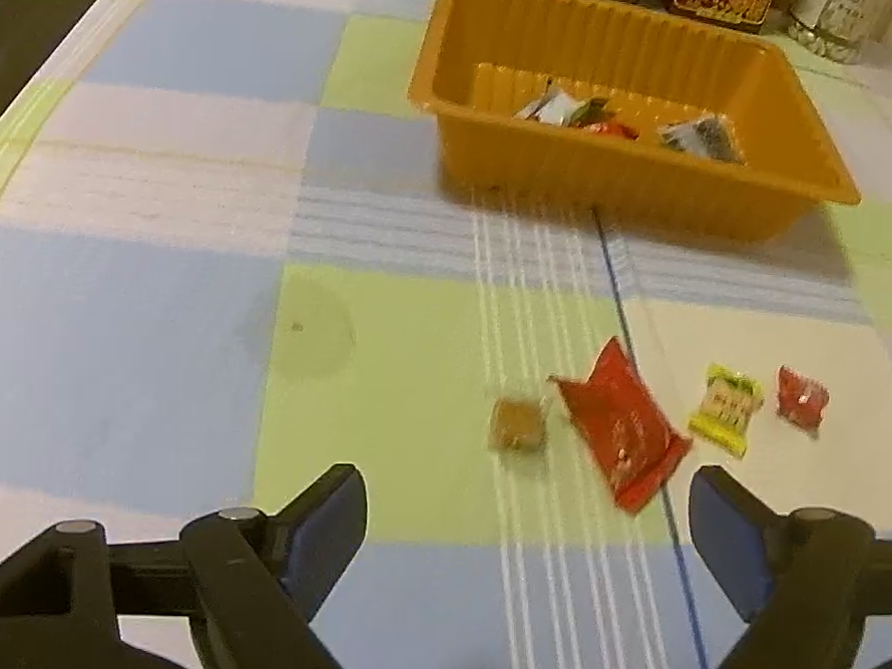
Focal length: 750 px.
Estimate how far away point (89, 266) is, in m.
0.33
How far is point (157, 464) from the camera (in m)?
0.27
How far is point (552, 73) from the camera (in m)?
0.57
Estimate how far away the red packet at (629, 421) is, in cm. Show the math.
Actual size ~ 3.6 cm
Edge pixels: (589, 451), (656, 403)
Size in the image = sqrt((656 - 589)**2 + (451 - 403)**2) = 82 px
Distance = focal length * actual size / size in the image = 750 * 3.6 / 82 = 32.9 cm
